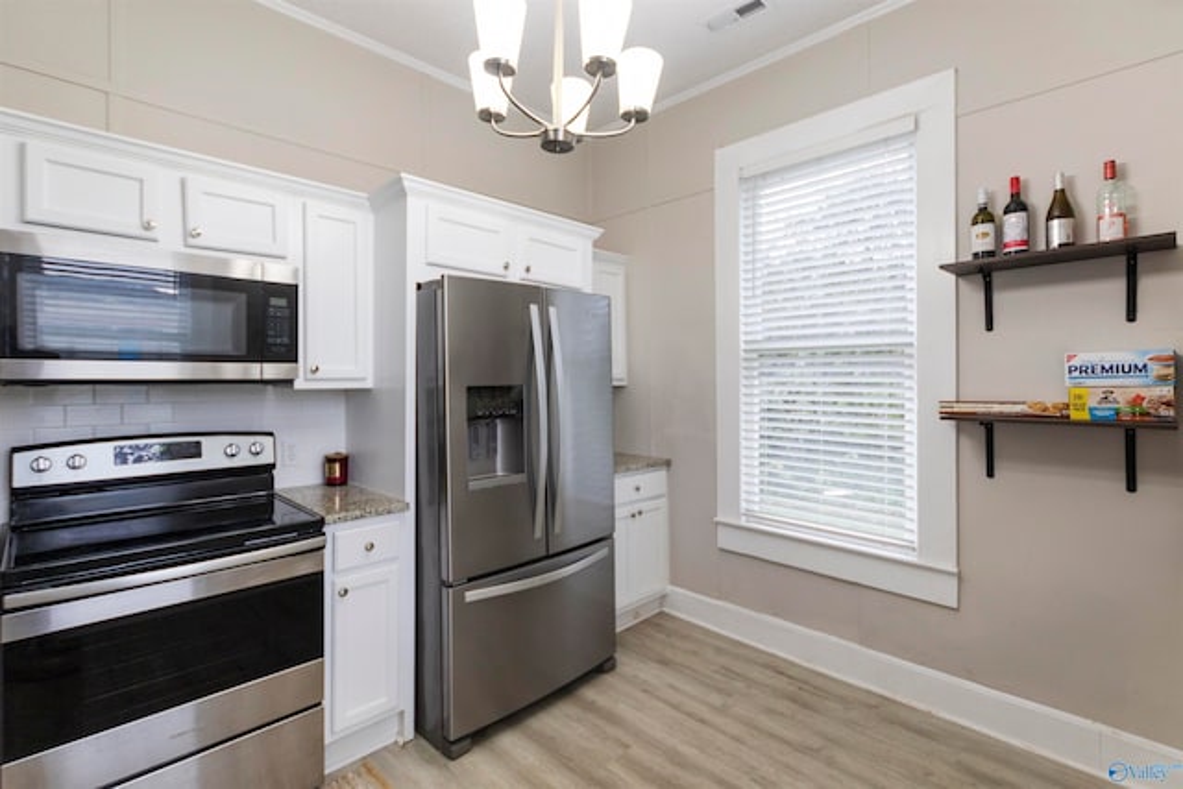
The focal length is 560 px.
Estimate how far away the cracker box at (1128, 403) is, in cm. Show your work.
Edge pixels: (1067, 403), (1176, 402)
Real size ≈ 36.0 cm
Size in the image = √((1176 − 1067)² + (403 − 402)²) = 109 px
Distance = focal length × real size ÷ size in the image = 560 × 36.0 ÷ 109 = 185.0 cm
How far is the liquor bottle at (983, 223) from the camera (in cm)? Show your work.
Edge pixels: (982, 187), (982, 258)
Real size ≈ 27.2 cm
Size in the image = 258 − 187 = 71 px
Distance = focal length × real size ÷ size in the image = 560 × 27.2 ÷ 71 = 214.5 cm
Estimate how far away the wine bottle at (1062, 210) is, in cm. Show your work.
Edge pixels: (1060, 172), (1060, 248)
Real size ≈ 27.1 cm
Size in the image = 248 − 172 = 76 px
Distance = focal length × real size ÷ size in the image = 560 × 27.1 ÷ 76 = 199.7 cm
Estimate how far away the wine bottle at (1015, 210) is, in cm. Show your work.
Edge pixels: (1015, 175), (1015, 253)
Real size ≈ 28.8 cm
Size in the image = 253 − 175 = 78 px
Distance = focal length × real size ÷ size in the image = 560 × 28.8 ÷ 78 = 206.8 cm
